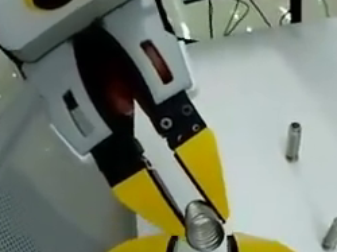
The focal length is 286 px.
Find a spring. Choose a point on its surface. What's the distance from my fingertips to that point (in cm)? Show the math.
Where the fingertips would meet: pixel (204, 242), depth ≈ 12.5 cm
Spring: pixel (202, 225), depth ≈ 12.7 cm
Ahead = object depth − fingertip depth = 12.7 − 12.5 = 0.2 cm
Right of the fingertips ≈ -0.1 cm
Down from the fingertips ≈ -0.9 cm
Total distance = √(ahead² + right² + down²) = √(0.2² + (-0.1)² + (-0.9)²) = 0.9 cm
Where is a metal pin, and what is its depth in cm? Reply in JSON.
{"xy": [334, 232], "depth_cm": 22.2}
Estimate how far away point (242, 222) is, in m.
0.293
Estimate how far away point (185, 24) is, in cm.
249.2
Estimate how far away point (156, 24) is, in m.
0.149
